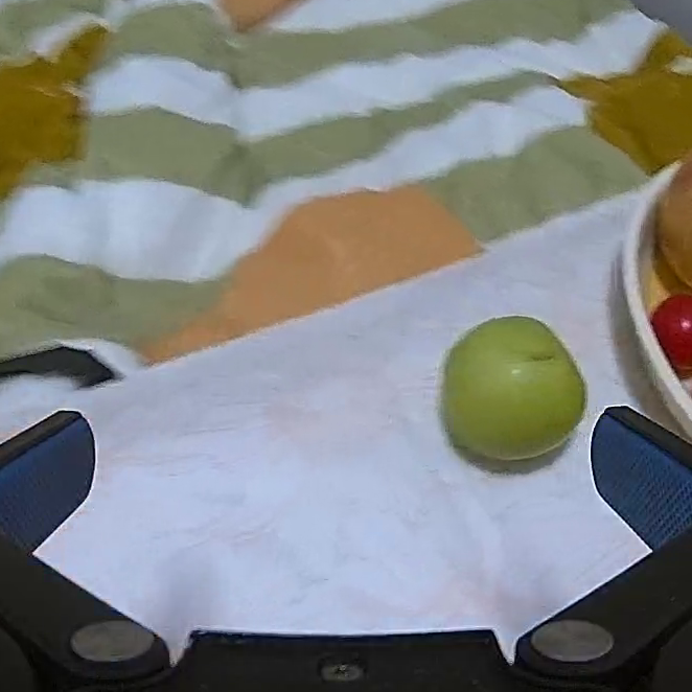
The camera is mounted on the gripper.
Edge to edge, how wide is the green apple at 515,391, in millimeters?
50

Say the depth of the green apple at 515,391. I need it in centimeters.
25.5

